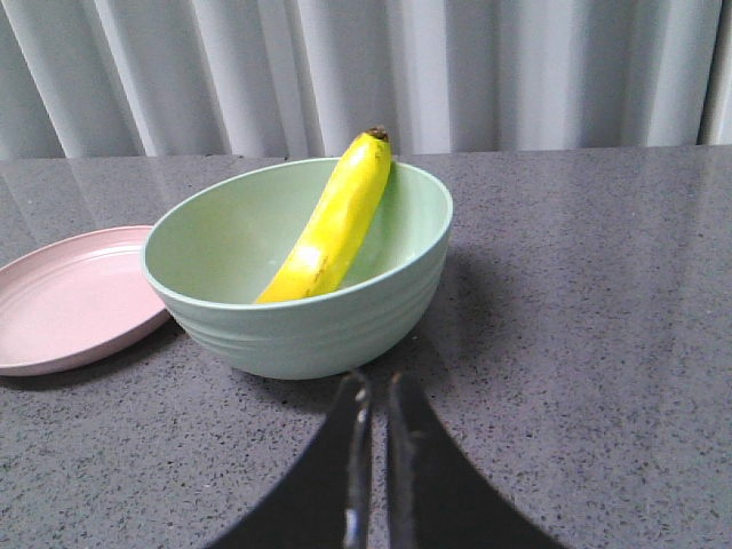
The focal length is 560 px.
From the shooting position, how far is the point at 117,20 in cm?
69.0

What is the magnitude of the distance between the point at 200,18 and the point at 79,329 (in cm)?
41.2

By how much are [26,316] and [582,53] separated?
0.568 metres

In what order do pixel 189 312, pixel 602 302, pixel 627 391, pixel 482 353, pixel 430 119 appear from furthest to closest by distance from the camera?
pixel 430 119 → pixel 602 302 → pixel 482 353 → pixel 627 391 → pixel 189 312

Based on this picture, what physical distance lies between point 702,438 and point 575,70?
0.412m

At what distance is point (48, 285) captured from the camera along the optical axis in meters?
0.498

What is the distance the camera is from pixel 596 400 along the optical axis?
320 millimetres

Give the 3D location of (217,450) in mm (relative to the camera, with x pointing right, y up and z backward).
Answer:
(-87, -106, -319)

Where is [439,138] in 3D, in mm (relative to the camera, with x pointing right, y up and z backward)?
(82, 147, -666)

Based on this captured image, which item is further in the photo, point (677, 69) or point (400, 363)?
point (677, 69)

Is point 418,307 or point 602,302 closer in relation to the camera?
point 418,307

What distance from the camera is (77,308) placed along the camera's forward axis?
1.516 ft

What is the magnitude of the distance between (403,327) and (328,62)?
429mm

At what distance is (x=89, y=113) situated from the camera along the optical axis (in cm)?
77.8

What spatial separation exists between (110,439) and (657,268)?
15.42 inches

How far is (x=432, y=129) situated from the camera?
0.664 meters

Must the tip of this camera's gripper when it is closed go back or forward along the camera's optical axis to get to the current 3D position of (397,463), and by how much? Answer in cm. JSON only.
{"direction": "back", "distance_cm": 3.3}

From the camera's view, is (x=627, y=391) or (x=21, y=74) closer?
(x=627, y=391)

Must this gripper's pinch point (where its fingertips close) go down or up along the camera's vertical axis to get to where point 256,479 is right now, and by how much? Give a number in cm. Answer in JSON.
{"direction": "down", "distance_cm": 8.4}

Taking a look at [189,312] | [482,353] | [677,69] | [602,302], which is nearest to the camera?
[189,312]

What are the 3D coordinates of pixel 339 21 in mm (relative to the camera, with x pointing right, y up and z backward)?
(-35, 267, -623)

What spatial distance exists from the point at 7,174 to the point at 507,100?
2.266 ft

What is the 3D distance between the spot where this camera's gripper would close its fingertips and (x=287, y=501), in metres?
0.046

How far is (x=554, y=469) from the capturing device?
28.5 cm

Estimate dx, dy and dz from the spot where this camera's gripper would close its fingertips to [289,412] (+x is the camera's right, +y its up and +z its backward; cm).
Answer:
(-4.9, -5.8, -22.0)

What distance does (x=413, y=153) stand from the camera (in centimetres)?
69.6

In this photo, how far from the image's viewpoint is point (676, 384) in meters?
0.323
